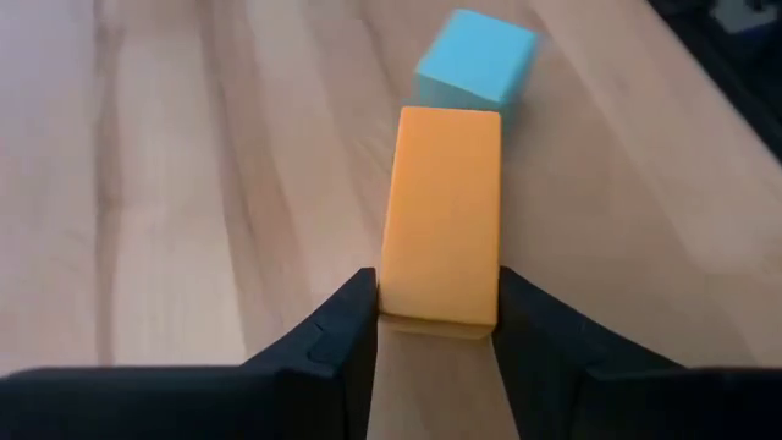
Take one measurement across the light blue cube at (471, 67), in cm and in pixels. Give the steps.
Real size: about 3.1 cm
Endpoints: (425, 52), (523, 85)
Apparent size = sqrt((523 - 425)^2 + (85 - 52)^2) = 103 px
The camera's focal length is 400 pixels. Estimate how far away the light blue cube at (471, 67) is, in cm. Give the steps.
Depth = focal length * real size / apparent size = 400 * 3.1 / 103 = 12.0 cm
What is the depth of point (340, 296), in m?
0.086
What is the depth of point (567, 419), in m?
0.064
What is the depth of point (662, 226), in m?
0.124
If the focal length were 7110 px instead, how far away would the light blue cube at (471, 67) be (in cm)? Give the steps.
Depth = focal length * real size / apparent size = 7110 * 3.1 / 103 = 214.0 cm
